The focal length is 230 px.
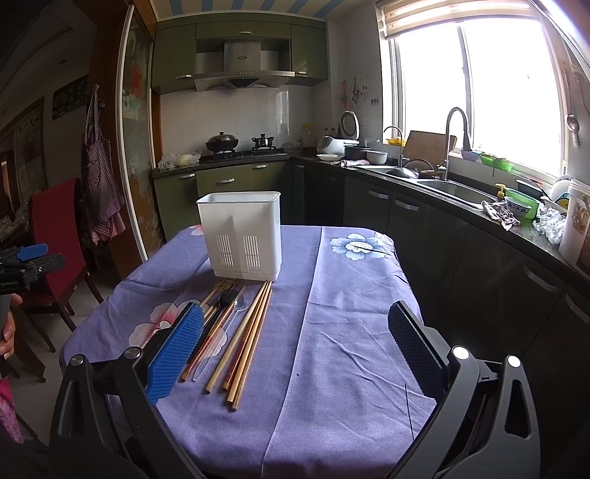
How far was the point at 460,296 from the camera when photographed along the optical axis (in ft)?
2.084

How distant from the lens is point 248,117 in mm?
2184

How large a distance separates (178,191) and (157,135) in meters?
0.744

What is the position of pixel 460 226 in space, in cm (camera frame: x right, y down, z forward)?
(55.8, -5.5, 61.2)

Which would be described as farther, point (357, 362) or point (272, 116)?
point (272, 116)

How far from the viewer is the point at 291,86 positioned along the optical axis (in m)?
2.178

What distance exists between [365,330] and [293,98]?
8.705 ft

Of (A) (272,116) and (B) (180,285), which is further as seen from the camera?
(A) (272,116)

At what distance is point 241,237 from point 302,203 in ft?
5.377

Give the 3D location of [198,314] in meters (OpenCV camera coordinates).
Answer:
(-0.048, 0.036, 0.105)

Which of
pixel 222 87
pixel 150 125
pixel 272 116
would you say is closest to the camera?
pixel 150 125

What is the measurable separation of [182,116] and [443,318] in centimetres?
268.8

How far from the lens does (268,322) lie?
0.332m

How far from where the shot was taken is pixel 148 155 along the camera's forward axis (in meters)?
1.586

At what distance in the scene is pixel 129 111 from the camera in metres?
1.096

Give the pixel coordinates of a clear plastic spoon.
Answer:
(235,308)

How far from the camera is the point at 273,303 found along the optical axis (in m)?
0.371

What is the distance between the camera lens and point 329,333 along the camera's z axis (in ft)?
1.011
